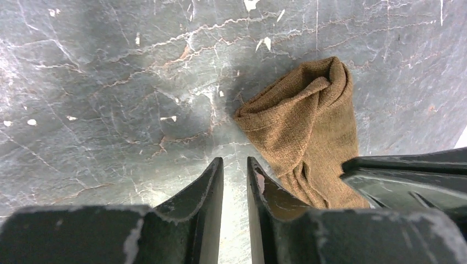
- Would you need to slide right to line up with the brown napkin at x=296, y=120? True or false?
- True
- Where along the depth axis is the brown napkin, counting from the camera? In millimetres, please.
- Approx. 148 millimetres
